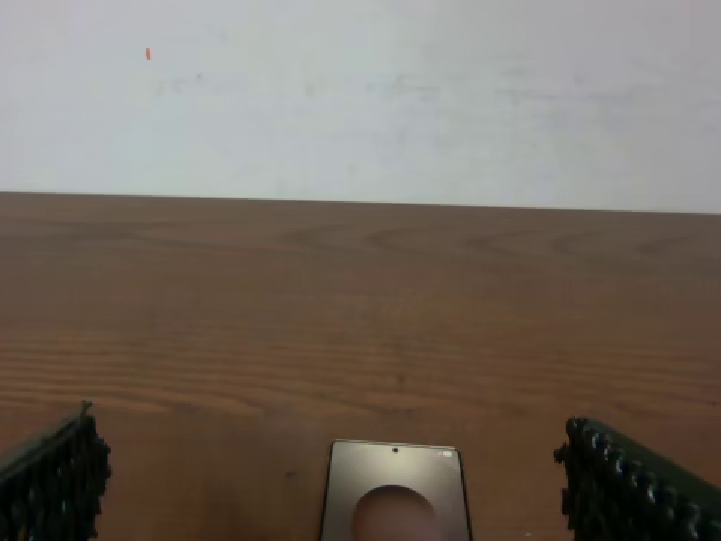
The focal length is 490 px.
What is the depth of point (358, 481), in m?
0.271
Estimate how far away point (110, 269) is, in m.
0.457
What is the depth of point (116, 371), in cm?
34.1
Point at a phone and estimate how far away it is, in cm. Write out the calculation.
Pixel: (395, 496)
Opposite edges: (326, 490), (464, 490)
Apparent span = 464 - 326 = 138 px
Real span ≈ 7.6 cm
Distance = focal length · real span / apparent span = 490 · 7.6 / 138 = 27.0 cm
